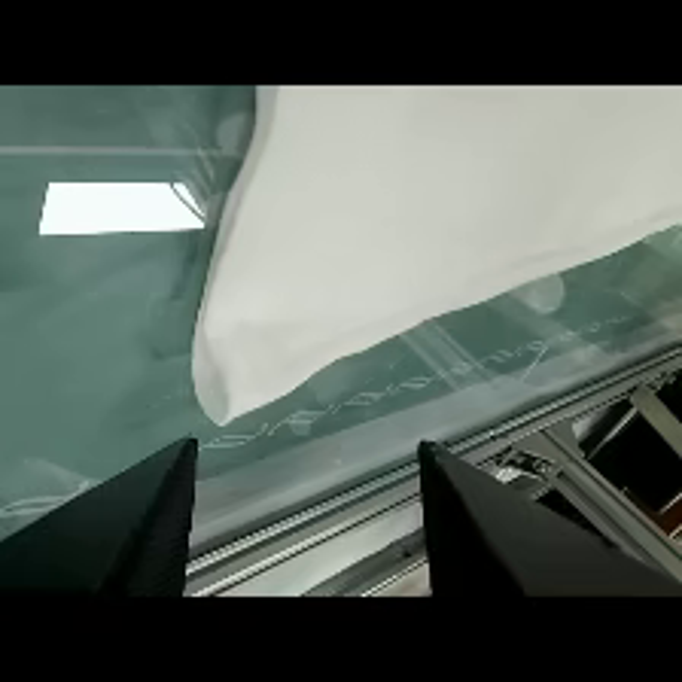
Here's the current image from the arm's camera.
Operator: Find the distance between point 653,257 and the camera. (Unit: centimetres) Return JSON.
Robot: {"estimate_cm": 42.8}
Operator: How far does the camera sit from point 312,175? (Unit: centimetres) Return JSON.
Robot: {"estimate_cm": 19.3}
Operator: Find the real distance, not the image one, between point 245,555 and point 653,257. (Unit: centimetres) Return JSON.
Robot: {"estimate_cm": 29.1}
